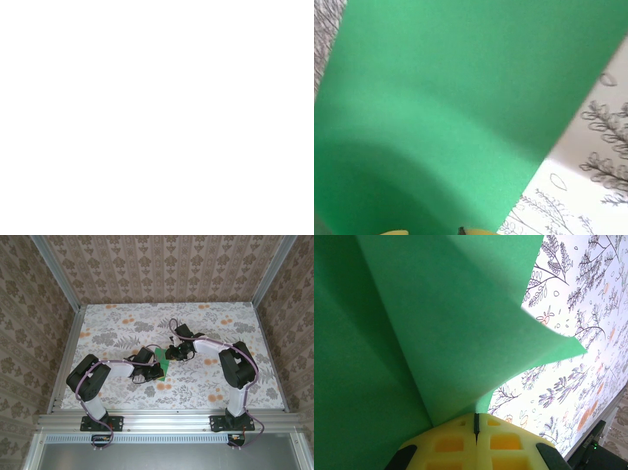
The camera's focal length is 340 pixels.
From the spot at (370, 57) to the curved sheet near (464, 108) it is 4.9 cm.
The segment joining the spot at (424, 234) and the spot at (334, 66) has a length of 8.9 cm.
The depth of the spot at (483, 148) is 12.7 cm.
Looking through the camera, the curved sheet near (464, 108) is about 12.7 cm away.
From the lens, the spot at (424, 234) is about 15.2 cm away.
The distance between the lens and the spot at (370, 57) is 14.2 cm.
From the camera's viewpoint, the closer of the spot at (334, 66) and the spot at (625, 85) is the spot at (625, 85).
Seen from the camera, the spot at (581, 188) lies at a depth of 11.4 cm.
